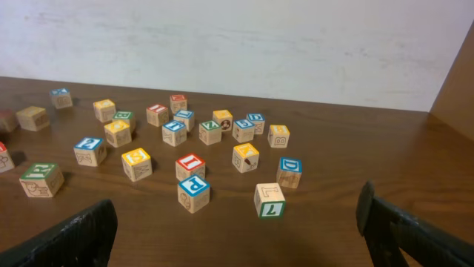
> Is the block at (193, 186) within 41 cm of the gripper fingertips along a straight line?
yes
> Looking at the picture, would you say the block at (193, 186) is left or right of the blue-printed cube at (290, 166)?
left
